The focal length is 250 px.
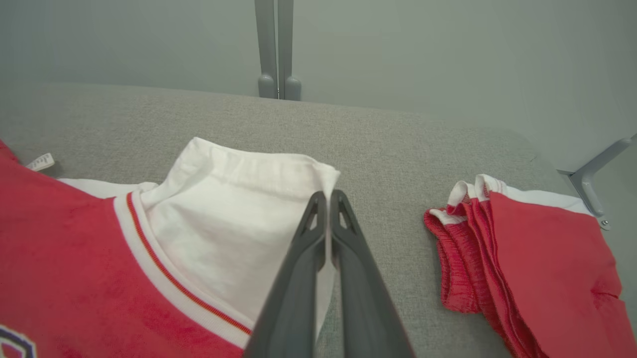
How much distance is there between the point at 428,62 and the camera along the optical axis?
1.867 ft

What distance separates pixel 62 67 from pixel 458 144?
0.91 meters

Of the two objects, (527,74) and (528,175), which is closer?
(528,175)

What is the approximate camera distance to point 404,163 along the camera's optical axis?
0.960ft

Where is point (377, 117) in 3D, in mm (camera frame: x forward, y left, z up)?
(357, -88, 89)

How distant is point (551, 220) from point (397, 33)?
475 mm

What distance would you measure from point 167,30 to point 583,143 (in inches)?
47.07

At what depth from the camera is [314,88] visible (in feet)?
2.09

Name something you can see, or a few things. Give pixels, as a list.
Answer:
- white sleeve (233, 232)

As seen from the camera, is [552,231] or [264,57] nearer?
[552,231]

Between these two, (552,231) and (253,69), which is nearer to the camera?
(552,231)

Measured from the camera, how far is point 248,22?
51.3cm

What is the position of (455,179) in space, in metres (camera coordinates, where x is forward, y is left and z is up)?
(0.289, -0.163, -0.002)

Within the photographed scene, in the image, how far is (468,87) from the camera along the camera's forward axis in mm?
613

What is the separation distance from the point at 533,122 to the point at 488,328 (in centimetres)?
72.6

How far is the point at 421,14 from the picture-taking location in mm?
492

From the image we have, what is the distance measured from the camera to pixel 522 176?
31.2cm

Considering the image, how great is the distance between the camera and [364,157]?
29.0 cm
